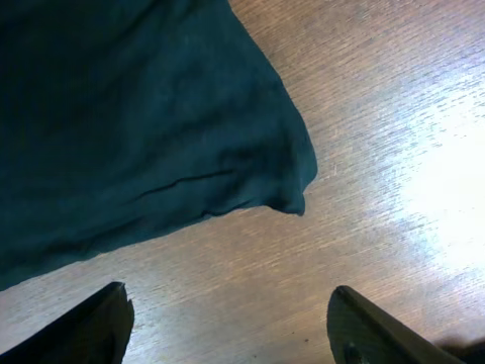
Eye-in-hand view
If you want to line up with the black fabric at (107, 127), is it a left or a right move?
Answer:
Pretty sure it's left.
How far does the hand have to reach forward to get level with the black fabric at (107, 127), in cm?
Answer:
The black fabric at (107, 127) is 12.3 cm ahead.
